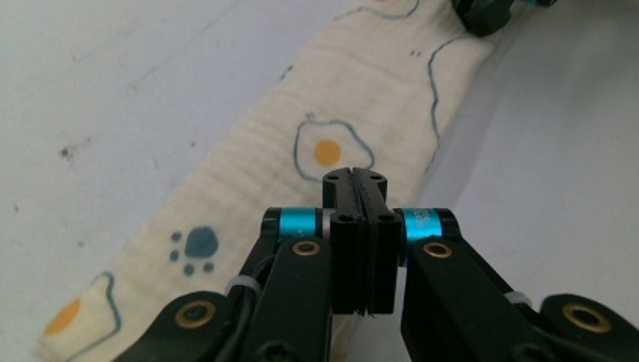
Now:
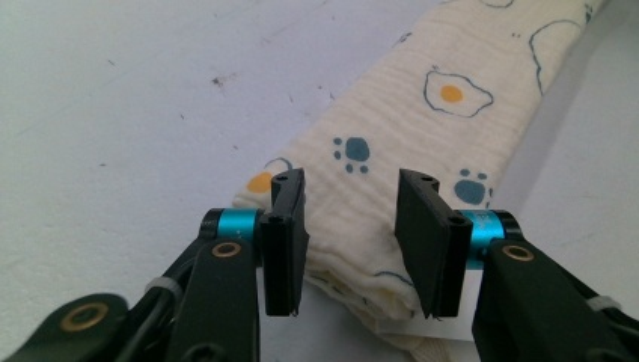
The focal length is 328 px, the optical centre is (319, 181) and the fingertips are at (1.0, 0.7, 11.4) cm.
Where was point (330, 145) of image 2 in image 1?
[167, 244]
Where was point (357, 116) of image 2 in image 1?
[207, 197]
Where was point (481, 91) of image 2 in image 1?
[363, 144]
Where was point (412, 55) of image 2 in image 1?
[283, 100]
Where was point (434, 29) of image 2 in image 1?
[316, 59]
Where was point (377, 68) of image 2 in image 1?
[242, 123]
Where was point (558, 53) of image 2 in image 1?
[461, 75]
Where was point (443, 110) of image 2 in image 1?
[315, 180]
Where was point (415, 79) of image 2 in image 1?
[283, 136]
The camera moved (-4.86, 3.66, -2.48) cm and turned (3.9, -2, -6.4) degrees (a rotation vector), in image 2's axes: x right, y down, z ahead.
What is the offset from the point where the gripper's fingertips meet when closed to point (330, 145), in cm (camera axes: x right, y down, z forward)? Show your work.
Same point in image 1: (167, 244)
Lens distortion: small
With the camera's turn undone = (167, 244) rotated by (-3.9, 2, 6.4) degrees = (171, 249)
Shift in x = 171 − 330 = -159 px
Pixels from centre = 171 − 319 = -148 px
Depth = (focal length × move right − pixels from centre × move ahead) / shift = (328 × (-4.86) − (-148) × (-2.48)) / (-159) = (-1594.08 − 367.04) / (-159) = -1961.12 / (-159) = 12.3 cm
Right of the camera = (x − centre x) × depth / focal length = (330 − 319) × 12.3 / 328 = 0.4 cm
Down from the camera = (y − centre y) × depth / focal length = (145 − 181) × 12.3 / 328 = -1.4 cm
From the fingertips = (right, down, depth) − fingertips = (0.4, -1.4, 12.3) − (1.0, 0.7, 11.4) = (-0.6, -2.1, 0.9) cm
Is that point where the fingertips would close? no
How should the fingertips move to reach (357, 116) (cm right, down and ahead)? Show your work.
Same point in image 1: (207, 197)
Lens distortion: small
With the camera's turn undone = (207, 197) rotated by (-3.9, 2, 6.4) degrees = (217, 207)
Shift in x = 217 − 357 = -140 px
Pixels from centre = 217 − 319 = -102 px
Depth = (focal length × move right − pixels from centre × move ahead) / shift = (328 × (-4.86) − (-102) × (-2.48)) / (-140) = (-1594.08 − 252.96) / (-140) = -1847.04 / (-140) = 13.2 cm
Right of the camera = (x − centre x) × depth / focal length = (357 − 319) × 13.2 / 328 = 1.5 cm
Down from the camera = (y − centre y) × depth / focal length = (116 − 181) × 13.2 / 328 = -2.6 cm
From the fingertips = (right, down, depth) − fingertips = (1.5, -2.6, 13.2) − (1.0, 0.7, 11.4) = (0.5, -3.3, 1.8) cm
Is that point where the fingertips would close? no
